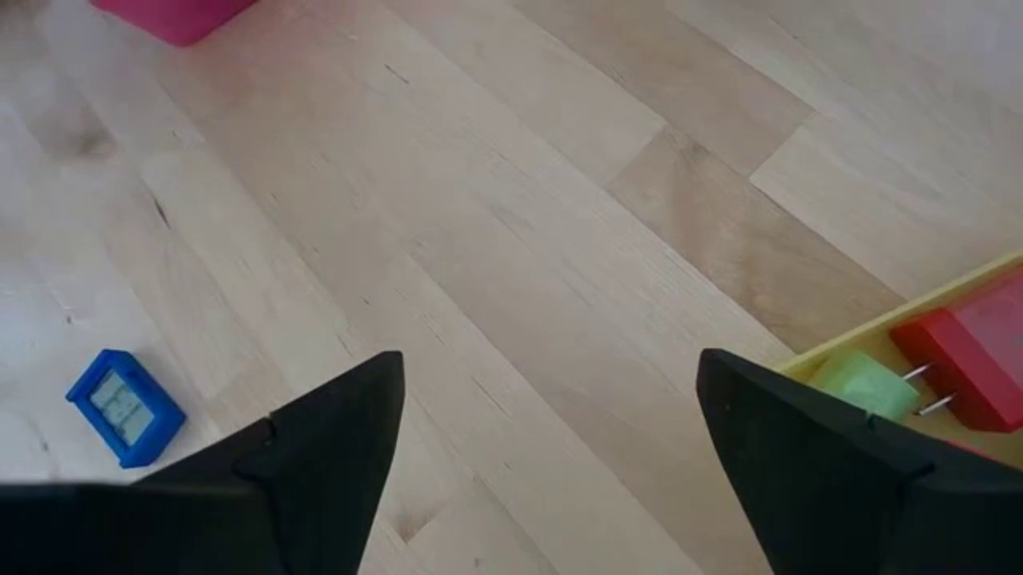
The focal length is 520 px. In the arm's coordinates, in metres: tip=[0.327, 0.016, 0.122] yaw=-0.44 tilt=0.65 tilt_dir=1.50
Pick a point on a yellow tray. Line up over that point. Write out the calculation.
Yellow tray: pixel (999, 446)
Going straight down, the gripper lands at: (614, 397)
Gap right in the picture ≈ 0.143 m
Gap up in the picture ≈ -0.020 m
Picture right, in the arm's axes = (cos(yaw), sin(yaw)) = (cos(-0.44), sin(-0.44)) = (0.905, -0.426)
Picture up, in the arm's axes = (-sin(yaw), cos(yaw)) = (0.426, 0.905)
Move = gap right × picture right + gap up × picture up = 0.143 × (0.905, -0.426) + (-0.020) × (0.426, 0.905) = (0.121, -0.079) m
Goal = tip + move = (0.327, 0.016) + (0.121, -0.079) = (0.448, -0.063) m
Distance to move = √(0.121² + (-0.079)²) = 0.145 m
Lined up before moving (within 0.02 m)? 0.145 ≥ 0.02, so no
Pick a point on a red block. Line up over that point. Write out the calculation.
Red block: pixel (964, 337)
Going straight down, the gripper lands at: (614, 397)
Gap right in the picture ≈ 0.126 m
Gap up in the picture ≈ 0.018 m
Picture right, in the arm's axes = (cos(yaw), sin(yaw)) = (cos(-0.44), sin(-0.44)) = (0.905, -0.426)
Picture up, in the arm's axes = (-sin(yaw), cos(yaw)) = (0.426, 0.905)
Move = gap right × picture right + gap up × picture up = 0.126 × (0.905, -0.426) + 0.018 × (0.426, 0.905) = (0.122, -0.037) m
Goal = tip + move = (0.327, 0.016) + (0.122, -0.037) = (0.449, -0.021) m
Distance to move = √(0.122² + (-0.037)²) = 0.127 m
Lined up before moving (within 0.02 m)? 0.127 ≥ 0.02, so no
